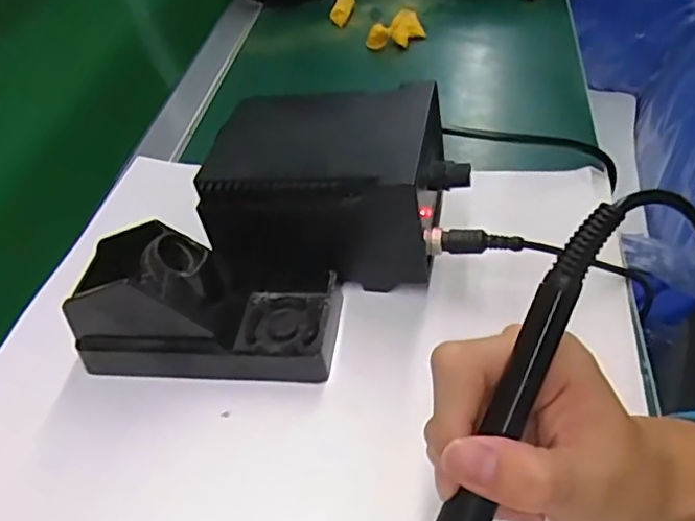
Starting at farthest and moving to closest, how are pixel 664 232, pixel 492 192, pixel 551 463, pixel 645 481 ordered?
pixel 664 232
pixel 492 192
pixel 645 481
pixel 551 463

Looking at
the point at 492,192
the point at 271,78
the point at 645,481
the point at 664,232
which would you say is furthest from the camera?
the point at 664,232

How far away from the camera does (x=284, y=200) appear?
37.7 cm

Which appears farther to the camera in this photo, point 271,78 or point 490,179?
point 271,78

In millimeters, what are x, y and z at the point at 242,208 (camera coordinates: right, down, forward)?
(-64, -32, 386)

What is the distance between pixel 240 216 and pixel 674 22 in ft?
2.920

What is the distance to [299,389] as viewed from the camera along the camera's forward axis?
36.4 centimetres

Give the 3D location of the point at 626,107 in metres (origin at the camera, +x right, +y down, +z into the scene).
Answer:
(0.500, -0.276, 1.127)

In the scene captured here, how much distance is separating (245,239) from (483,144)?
19.4 cm

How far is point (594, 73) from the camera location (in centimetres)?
111.5

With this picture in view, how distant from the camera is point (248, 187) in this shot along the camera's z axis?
37.5 cm

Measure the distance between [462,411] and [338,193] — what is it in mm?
182

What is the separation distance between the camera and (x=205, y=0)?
5.689 ft

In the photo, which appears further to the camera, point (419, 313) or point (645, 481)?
point (419, 313)

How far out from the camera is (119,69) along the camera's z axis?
4.471 ft

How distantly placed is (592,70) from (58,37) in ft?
3.340

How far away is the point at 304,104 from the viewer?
433 mm

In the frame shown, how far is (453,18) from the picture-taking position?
667 mm

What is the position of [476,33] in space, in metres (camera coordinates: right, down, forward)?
(0.131, -0.232, 0.642)

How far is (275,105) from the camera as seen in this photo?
43.5 centimetres

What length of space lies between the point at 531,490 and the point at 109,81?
137.3 centimetres

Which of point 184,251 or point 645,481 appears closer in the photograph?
point 645,481

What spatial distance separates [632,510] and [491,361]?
0.080 meters
